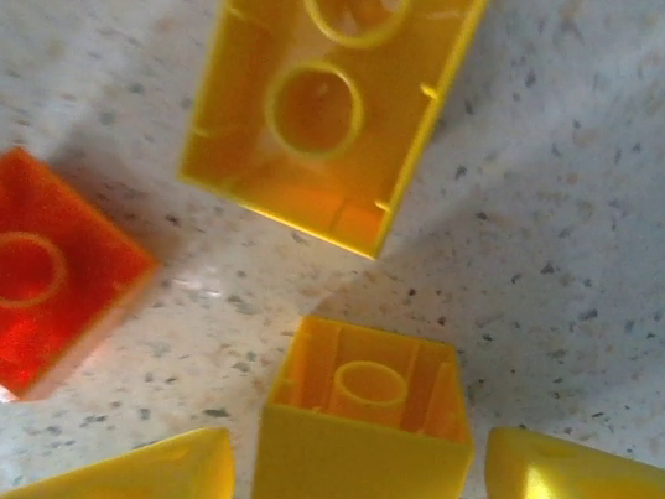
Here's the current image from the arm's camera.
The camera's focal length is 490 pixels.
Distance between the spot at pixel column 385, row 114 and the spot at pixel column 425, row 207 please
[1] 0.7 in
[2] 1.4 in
1
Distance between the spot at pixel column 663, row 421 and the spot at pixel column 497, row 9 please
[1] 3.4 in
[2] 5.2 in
1
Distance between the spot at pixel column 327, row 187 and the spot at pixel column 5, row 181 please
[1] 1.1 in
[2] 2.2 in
2
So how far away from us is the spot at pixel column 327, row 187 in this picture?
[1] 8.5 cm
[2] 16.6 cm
1
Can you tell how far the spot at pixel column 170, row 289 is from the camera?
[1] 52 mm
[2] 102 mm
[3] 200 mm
2
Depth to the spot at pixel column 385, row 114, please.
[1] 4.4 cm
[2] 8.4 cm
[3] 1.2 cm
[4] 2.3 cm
2
